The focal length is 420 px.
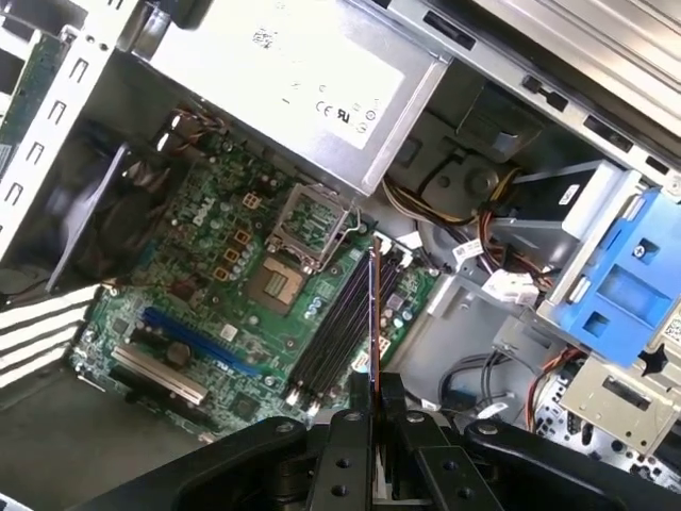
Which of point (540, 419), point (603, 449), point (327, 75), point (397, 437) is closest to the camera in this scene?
point (397, 437)

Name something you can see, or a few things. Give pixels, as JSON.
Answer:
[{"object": "ram", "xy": [374, 305]}]

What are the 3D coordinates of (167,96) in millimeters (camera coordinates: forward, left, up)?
(265, 110, 104)

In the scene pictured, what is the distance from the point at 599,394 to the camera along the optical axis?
0.22 metres

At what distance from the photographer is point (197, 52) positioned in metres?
0.21

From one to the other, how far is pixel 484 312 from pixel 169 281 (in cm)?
28.1

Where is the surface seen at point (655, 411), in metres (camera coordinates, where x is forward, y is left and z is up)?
(0.222, -0.168, -0.081)

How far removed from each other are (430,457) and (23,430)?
0.32 metres

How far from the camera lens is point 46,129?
19.5 centimetres

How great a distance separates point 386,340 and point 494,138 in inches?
7.79

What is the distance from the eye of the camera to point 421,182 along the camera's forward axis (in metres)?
0.36

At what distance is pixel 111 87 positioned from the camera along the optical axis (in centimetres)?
20.7

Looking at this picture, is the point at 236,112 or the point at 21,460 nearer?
the point at 236,112

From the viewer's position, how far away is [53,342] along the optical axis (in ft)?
1.11

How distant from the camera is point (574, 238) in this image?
0.721 feet

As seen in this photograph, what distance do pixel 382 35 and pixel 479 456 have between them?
19.0 cm

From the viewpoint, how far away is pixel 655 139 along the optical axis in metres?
0.20

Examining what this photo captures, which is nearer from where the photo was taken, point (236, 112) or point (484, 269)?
point (236, 112)
